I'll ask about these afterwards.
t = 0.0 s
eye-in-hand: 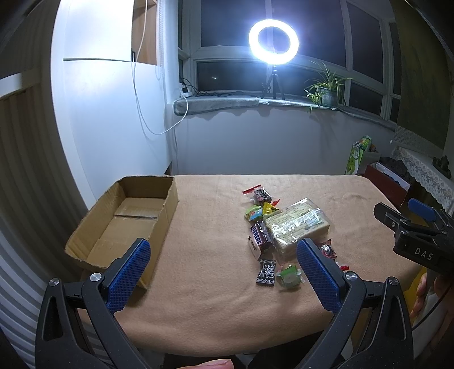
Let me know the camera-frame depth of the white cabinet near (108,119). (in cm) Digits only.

35.6

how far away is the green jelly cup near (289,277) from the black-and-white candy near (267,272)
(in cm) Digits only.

3.9

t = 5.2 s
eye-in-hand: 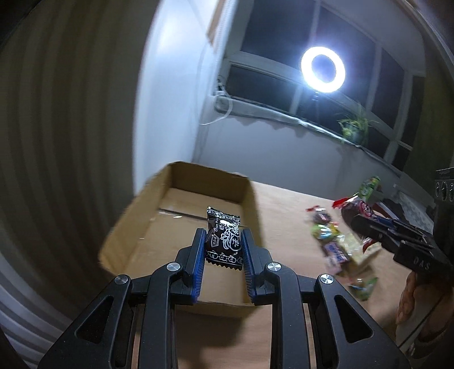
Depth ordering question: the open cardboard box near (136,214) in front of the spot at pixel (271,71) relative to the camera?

yes

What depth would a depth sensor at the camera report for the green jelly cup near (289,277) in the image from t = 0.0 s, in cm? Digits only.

22.8

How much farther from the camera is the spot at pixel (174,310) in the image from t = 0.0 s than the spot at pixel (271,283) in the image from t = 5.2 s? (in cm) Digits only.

13.3

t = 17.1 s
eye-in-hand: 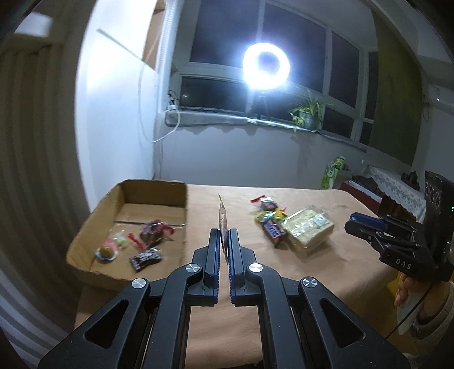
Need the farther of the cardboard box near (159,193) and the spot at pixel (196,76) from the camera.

spot at pixel (196,76)

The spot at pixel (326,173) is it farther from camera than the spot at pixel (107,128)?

yes

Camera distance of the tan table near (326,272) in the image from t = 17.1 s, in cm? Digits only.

26.0

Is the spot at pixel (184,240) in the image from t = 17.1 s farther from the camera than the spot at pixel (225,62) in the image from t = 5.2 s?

no

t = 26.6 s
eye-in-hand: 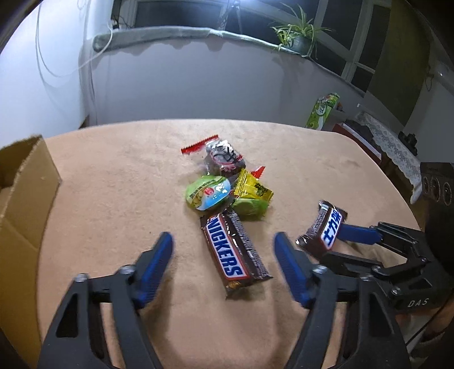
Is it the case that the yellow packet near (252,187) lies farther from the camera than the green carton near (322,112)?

no

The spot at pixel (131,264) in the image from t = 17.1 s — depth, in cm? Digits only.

23.2

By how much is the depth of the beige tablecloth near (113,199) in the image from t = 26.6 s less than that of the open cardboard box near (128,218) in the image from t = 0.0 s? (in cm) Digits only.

21.6

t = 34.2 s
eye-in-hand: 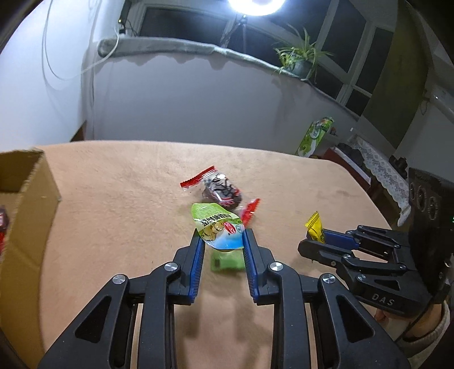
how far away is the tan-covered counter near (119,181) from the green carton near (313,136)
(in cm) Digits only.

98.2

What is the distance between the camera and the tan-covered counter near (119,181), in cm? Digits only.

19.0

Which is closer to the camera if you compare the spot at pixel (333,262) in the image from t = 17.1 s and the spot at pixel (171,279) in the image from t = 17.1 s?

spot at pixel (171,279) in the image from t = 17.1 s

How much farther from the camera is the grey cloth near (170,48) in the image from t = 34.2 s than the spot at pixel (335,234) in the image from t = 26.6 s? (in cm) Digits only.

29.0

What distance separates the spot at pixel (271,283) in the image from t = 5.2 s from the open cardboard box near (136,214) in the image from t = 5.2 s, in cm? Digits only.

20.3

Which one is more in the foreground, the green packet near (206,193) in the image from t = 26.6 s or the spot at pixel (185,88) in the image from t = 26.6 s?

green packet near (206,193) in the image from t = 26.6 s

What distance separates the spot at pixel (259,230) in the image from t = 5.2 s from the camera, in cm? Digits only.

22.7

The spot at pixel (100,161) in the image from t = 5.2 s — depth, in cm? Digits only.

19.3

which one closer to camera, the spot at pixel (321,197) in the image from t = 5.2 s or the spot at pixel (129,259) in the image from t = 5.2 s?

spot at pixel (129,259) in the image from t = 5.2 s

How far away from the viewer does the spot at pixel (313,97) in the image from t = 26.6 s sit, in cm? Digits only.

76.6

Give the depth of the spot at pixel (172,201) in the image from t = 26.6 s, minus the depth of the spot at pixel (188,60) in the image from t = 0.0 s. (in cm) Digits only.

-102.9

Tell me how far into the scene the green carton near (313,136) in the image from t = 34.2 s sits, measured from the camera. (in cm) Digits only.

87.1

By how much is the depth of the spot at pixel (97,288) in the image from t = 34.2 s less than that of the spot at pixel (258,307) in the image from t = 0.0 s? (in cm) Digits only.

10.7

